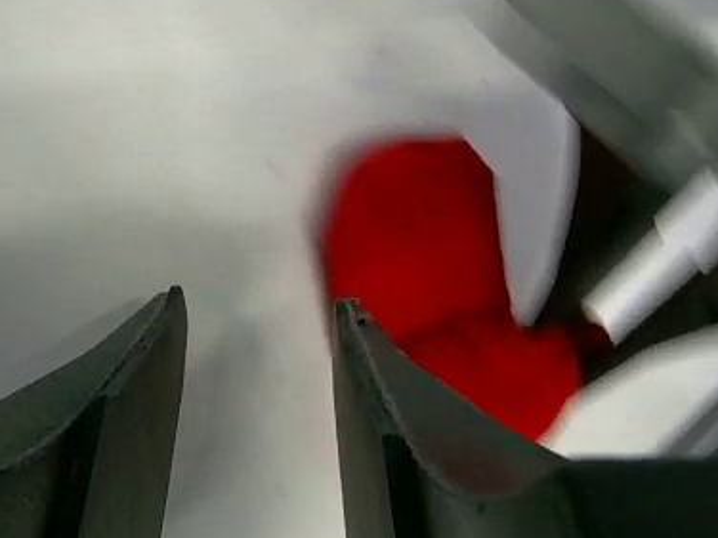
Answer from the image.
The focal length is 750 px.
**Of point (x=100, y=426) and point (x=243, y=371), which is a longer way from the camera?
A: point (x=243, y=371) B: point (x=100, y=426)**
A

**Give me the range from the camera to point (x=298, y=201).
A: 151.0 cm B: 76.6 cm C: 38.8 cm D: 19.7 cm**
D

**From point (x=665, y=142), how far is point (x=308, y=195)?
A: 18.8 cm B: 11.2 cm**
B

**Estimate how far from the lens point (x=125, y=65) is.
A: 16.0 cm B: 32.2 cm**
A

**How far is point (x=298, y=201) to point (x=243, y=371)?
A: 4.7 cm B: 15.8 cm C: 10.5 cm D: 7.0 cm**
A

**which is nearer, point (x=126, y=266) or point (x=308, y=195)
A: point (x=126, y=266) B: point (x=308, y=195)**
A

